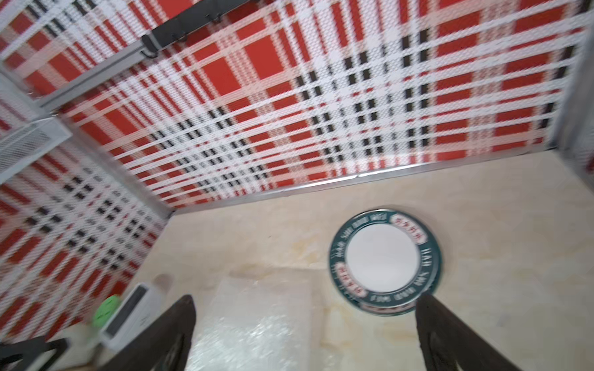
**Question:** Tell me the distance from the viewpoint to point x=458, y=297.
[1] 8in
[2] 14in
**Answer:** 2

**Question:** Tell me the distance from the viewpoint to point x=180, y=325.
[1] 4in
[2] 7in
**Answer:** 1

**Question:** Tell me the distance from the viewpoint to point x=59, y=10.
[1] 76in
[2] 18in
[3] 37in
**Answer:** 2

**Question:** Tell me the distance from the viewpoint to point x=276, y=339.
[1] 131in
[2] 17in
[3] 33in
[4] 66in
**Answer:** 2

